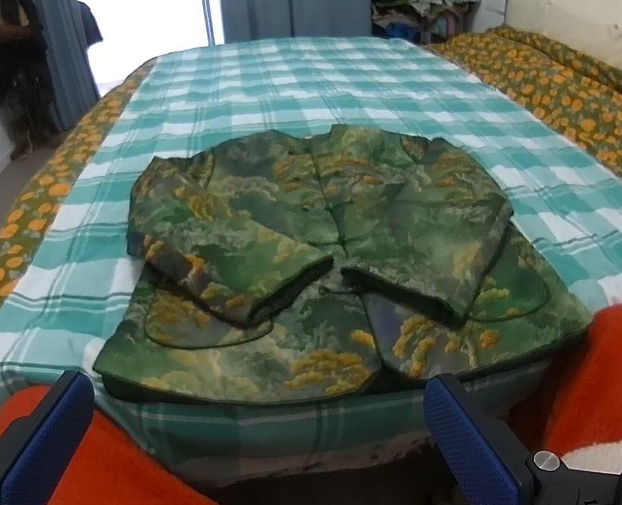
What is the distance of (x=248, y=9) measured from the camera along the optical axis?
221.9 centimetres

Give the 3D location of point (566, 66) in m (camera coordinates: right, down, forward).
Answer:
(1.013, -0.714, 1.167)

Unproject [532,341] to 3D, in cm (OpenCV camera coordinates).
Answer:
(24.2, 9.2, 37.1)

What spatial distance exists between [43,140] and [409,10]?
2.70m

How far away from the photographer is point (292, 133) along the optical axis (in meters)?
0.86

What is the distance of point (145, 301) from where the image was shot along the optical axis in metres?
0.42

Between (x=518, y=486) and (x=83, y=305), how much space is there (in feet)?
1.72

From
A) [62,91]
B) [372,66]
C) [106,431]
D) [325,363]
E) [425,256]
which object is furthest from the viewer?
[62,91]

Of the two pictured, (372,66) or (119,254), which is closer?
(119,254)

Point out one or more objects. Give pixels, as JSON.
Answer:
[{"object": "jacket", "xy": [324, 249]}]

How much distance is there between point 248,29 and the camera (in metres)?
2.30

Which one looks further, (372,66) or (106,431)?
(372,66)

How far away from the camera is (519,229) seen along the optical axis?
573 mm

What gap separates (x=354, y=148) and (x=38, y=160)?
91.76 inches

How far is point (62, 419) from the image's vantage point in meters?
0.08

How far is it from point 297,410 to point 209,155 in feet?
1.72

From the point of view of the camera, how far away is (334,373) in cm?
34.9

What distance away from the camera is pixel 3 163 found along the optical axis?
202.8 cm
